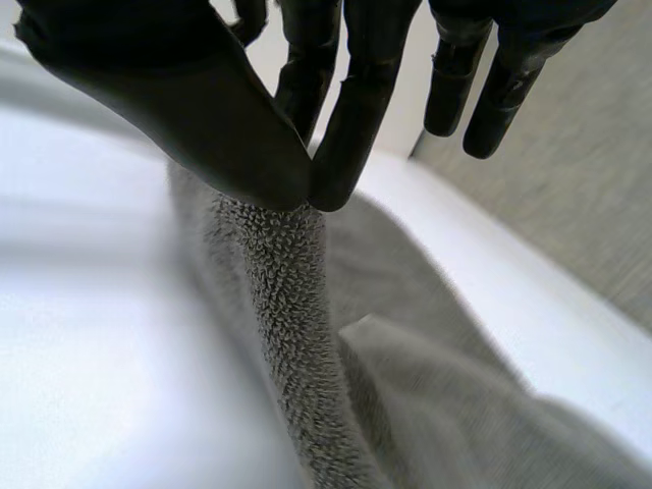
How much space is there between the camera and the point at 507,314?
0.458 meters

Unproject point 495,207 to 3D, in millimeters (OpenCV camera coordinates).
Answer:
(359, -70, 831)

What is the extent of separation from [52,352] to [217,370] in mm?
80

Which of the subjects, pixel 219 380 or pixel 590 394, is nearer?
pixel 219 380

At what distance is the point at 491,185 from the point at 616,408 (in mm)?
557

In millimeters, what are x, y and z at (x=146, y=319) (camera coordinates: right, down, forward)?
(-101, 45, 230)

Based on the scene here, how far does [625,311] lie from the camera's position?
0.617 m

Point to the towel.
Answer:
(285, 306)

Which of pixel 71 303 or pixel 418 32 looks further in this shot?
pixel 418 32

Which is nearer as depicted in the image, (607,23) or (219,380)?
(219,380)

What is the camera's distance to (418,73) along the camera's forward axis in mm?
904

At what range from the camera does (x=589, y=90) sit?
2.286 feet

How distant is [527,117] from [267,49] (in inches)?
20.62

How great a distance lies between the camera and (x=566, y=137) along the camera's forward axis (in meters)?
0.723

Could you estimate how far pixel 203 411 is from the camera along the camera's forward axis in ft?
0.635

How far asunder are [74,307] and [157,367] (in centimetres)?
6.2

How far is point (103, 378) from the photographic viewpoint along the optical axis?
0.191 meters

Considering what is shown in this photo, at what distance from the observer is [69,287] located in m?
0.232
